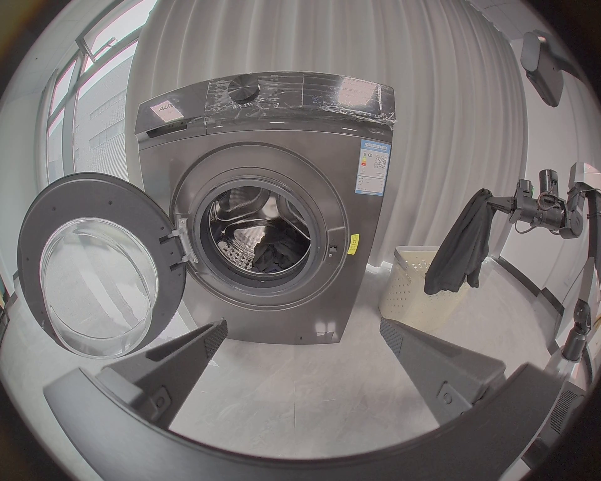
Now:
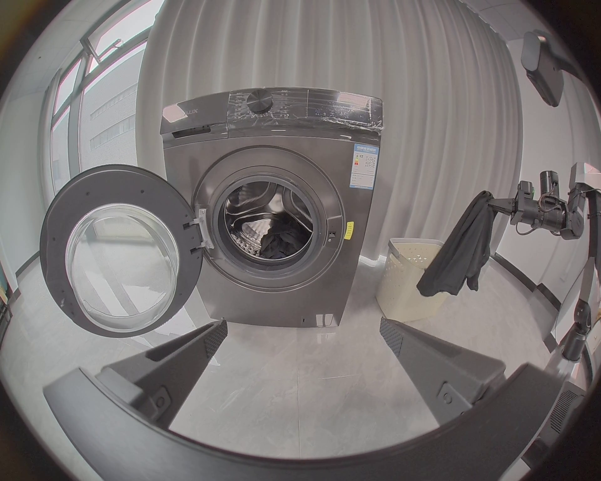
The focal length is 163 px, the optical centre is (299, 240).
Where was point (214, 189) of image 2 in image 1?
[195, 195]
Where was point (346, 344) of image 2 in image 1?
[347, 362]
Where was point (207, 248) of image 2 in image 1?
[191, 262]
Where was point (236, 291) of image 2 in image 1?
[225, 308]
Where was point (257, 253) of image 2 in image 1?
[250, 264]
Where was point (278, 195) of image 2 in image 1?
[272, 199]
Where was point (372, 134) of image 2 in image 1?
[384, 128]
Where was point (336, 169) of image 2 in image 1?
[339, 171]
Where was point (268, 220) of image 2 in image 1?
[262, 226]
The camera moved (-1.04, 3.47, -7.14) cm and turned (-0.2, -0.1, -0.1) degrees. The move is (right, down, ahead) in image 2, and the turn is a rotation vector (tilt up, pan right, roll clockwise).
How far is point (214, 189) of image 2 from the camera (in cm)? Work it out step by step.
Same point in image 1: (195, 195)
Lens distortion: too large to triangulate
Depth ≈ 40.3 cm
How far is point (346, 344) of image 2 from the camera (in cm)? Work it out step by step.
Same point in image 1: (347, 362)
Lens distortion: too large to triangulate
Depth ≈ 59.8 cm
